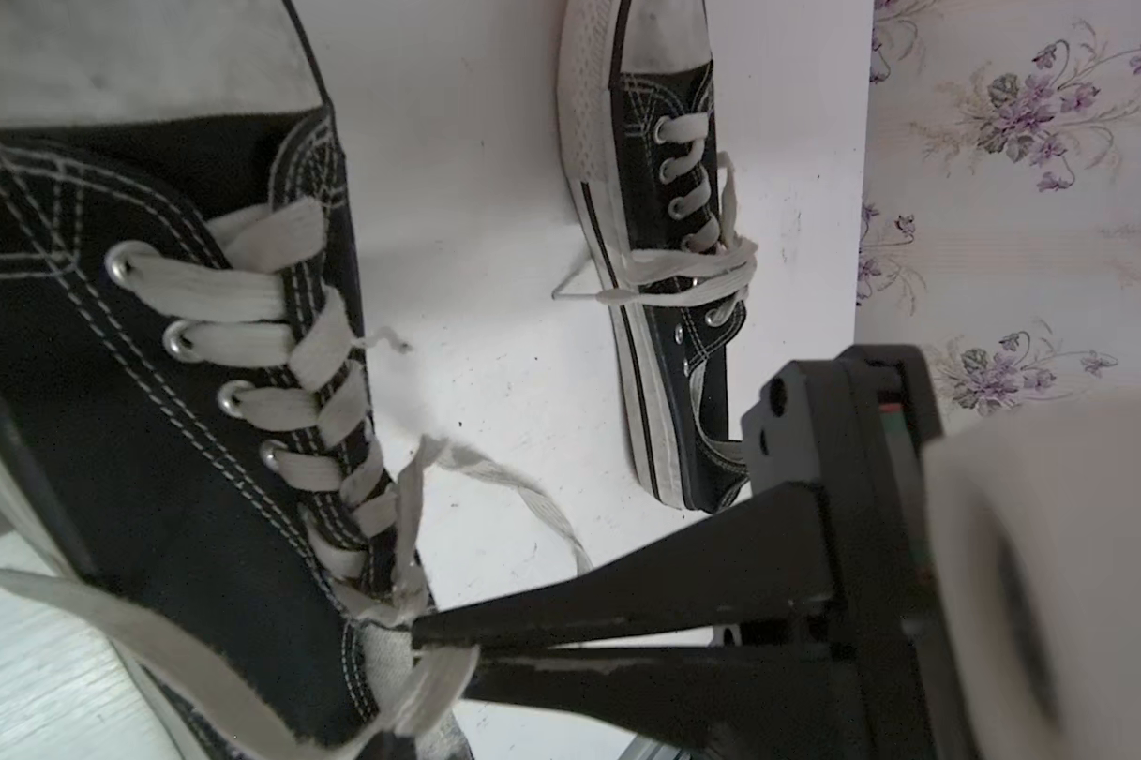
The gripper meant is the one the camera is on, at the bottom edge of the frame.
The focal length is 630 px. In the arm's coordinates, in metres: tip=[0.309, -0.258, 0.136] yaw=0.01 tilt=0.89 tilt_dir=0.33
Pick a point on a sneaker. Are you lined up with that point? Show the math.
Sneaker: at (86, 165)
Spot straight below the gripper: (264, 558)
Gap right in the picture ≈ -0.028 m
Gap up in the picture ≈ 0.084 m
Picture right, in the arm's axes = (cos(yaw), sin(yaw)) = (cos(0.01), sin(0.01)) = (1.000, 0.010)
Picture up, in the arm's axes = (-sin(yaw), cos(yaw)) = (-0.010, 1.000)
Move = gap right * picture right + gap up * picture up = -0.028 * (1.000, 0.010) + 0.084 * (-0.010, 1.000) = (-0.029, 0.084) m
Goal = tip + move = (0.309, -0.258) + (-0.029, 0.084) = (0.280, -0.174) m
Distance to move = sqrt((-0.029)^2 + 0.084^2) = 0.089 m
Lined up (within 0.02 m)? 0.089 >= 0.02, so no
